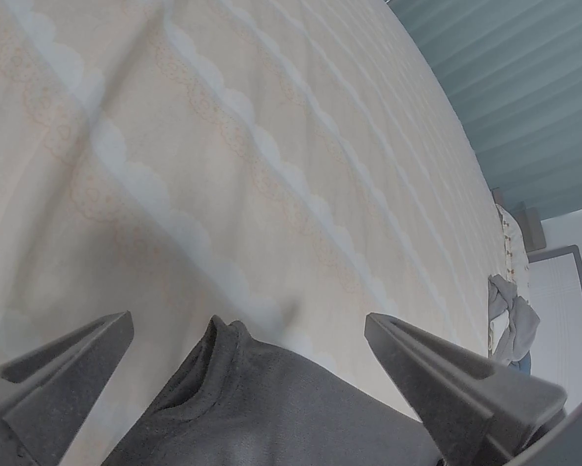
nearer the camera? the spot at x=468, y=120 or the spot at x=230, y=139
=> The spot at x=230, y=139 is the nearer one.
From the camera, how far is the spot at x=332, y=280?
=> Depth: 17.0 centimetres.
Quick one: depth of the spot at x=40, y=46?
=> 6.2 centimetres, roughly.
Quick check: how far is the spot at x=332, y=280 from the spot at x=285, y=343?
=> My estimate is 5.3 centimetres.
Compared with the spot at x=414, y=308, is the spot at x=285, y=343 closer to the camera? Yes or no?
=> Yes.
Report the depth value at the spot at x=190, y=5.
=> Maybe 12.6 centimetres.
